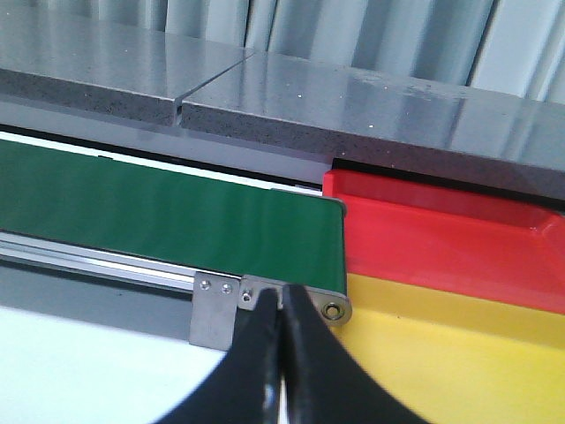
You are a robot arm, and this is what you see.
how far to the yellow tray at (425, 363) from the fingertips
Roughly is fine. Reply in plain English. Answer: The gap between the jaw tips and the yellow tray at (425, 363) is about 11 inches.
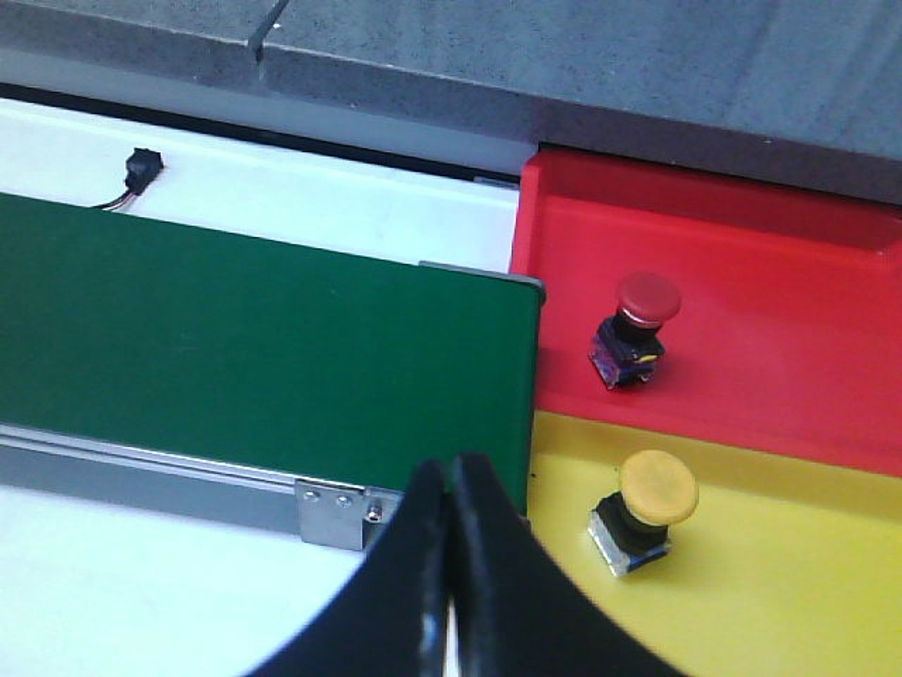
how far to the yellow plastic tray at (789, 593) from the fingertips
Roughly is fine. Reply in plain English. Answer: The gap between the jaw tips and the yellow plastic tray at (789, 593) is about 14 inches.
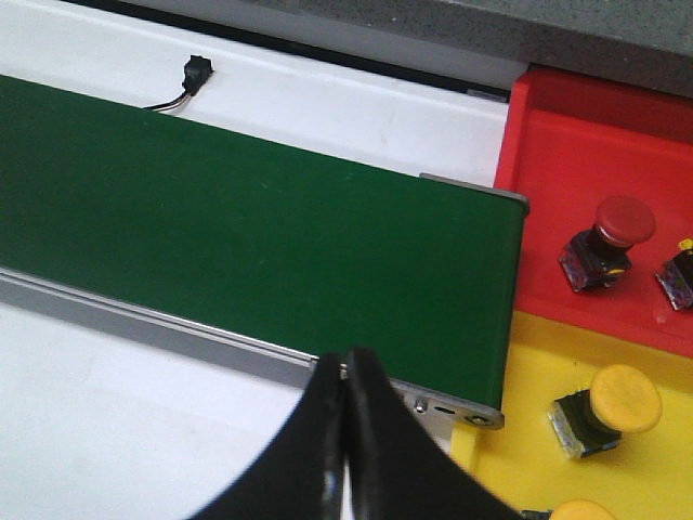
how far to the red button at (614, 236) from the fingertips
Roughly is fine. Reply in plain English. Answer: The gap between the jaw tips and the red button at (614, 236) is about 12 inches.
